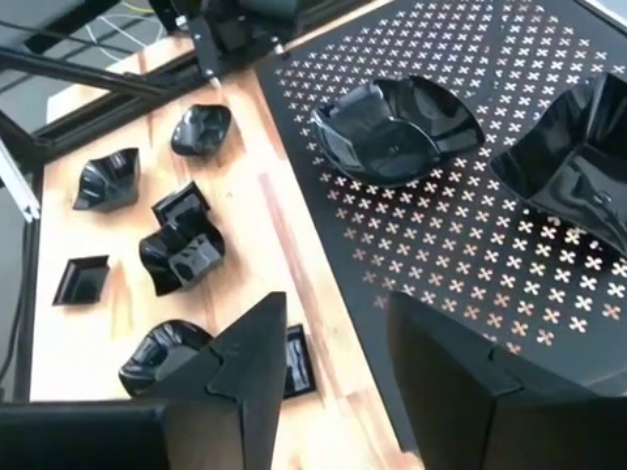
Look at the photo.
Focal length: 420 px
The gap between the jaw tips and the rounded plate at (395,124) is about 172mm.
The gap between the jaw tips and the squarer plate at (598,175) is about 194mm.
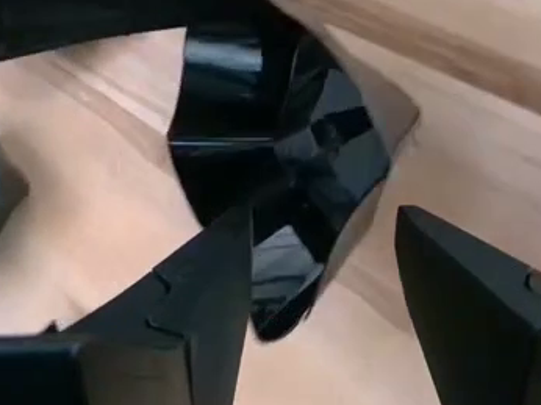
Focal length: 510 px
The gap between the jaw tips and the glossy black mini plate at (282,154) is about 42mm.
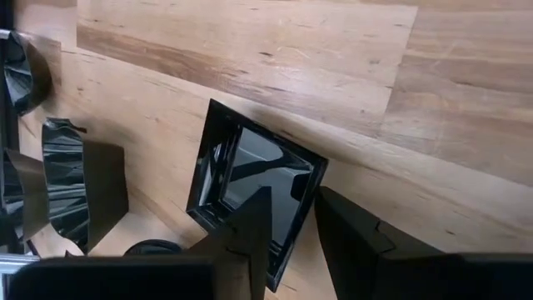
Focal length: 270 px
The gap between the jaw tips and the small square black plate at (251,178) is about 26mm.
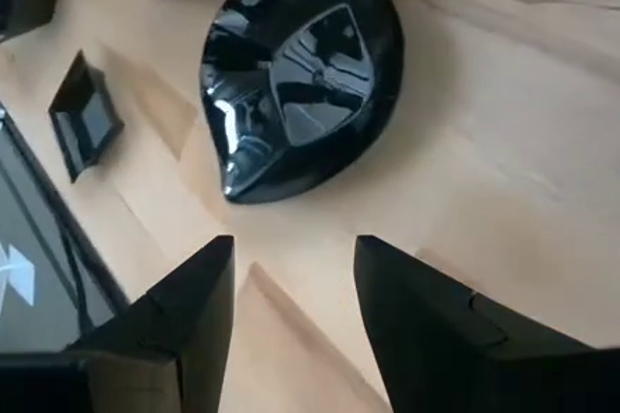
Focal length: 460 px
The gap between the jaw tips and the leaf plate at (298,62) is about 65mm.
